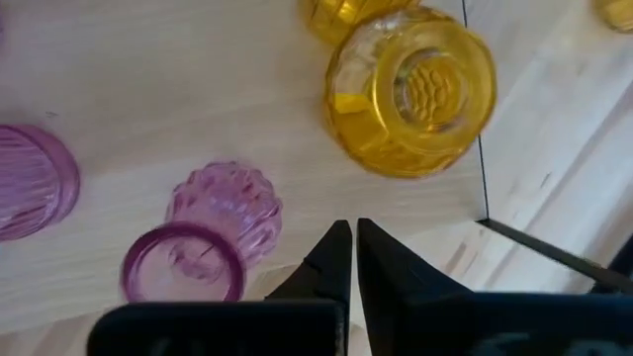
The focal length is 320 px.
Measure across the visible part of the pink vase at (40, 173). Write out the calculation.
Physical size ≈ 5.7 cm
Endpoints: (40, 129), (40, 228)
Apparent size = 228 − 129 = 99 px
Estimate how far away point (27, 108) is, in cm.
18.5
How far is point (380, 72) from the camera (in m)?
0.112
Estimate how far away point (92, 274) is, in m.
0.205
